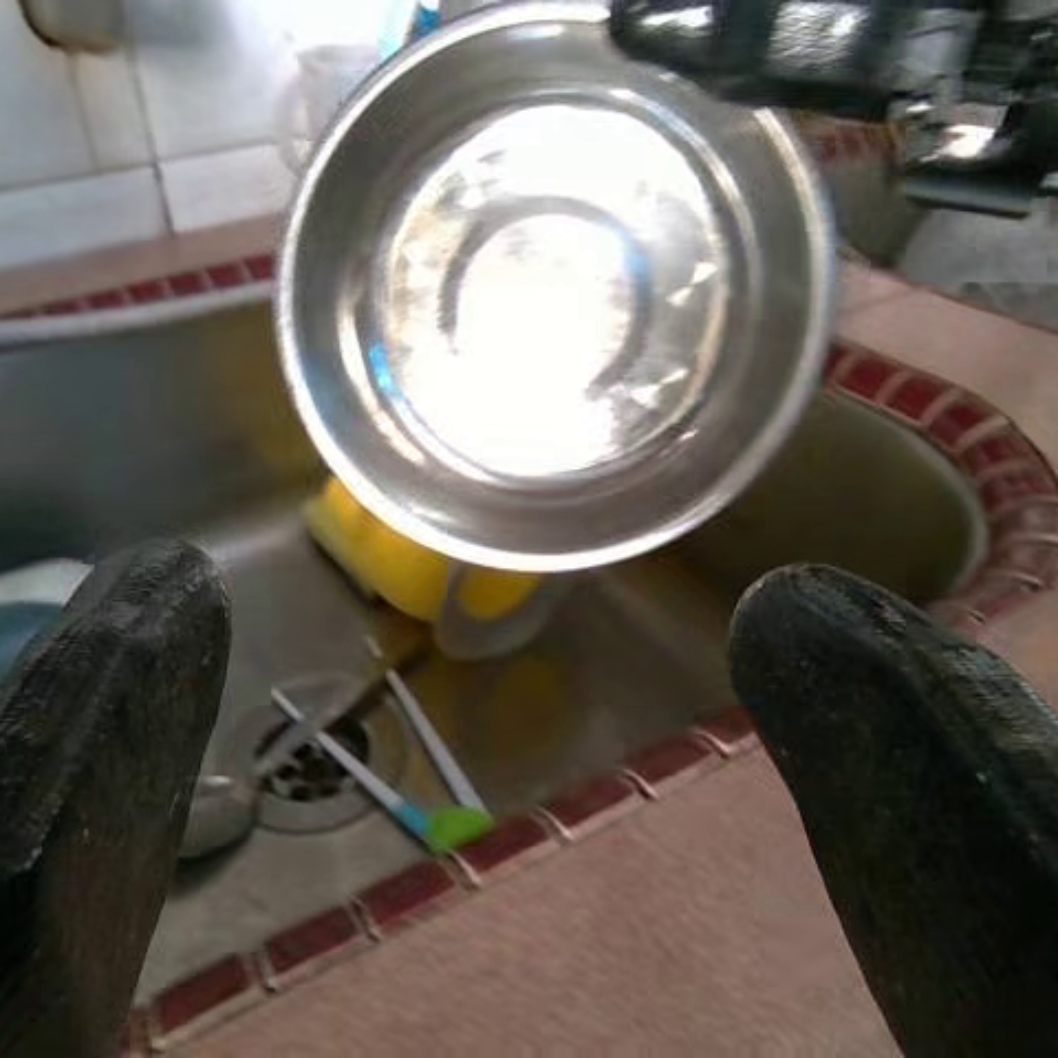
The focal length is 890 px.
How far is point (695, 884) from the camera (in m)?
0.155
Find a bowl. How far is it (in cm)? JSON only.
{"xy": [556, 296], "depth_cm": 27.3}
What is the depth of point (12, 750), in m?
0.064
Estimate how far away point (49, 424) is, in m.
0.407
